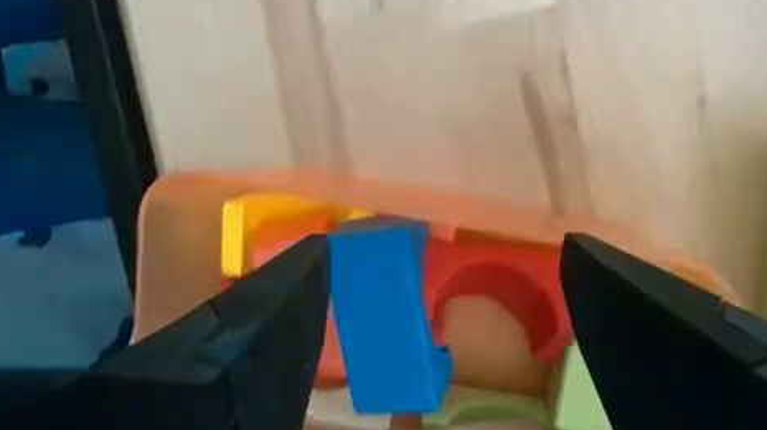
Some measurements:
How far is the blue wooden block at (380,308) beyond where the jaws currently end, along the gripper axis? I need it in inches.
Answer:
2 inches
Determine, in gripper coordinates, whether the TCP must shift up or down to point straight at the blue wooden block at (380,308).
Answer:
down
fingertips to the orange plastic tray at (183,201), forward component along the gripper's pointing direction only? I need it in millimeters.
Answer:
74 millimeters
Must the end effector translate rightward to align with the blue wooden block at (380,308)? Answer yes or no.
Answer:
no
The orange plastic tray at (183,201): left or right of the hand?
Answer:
left
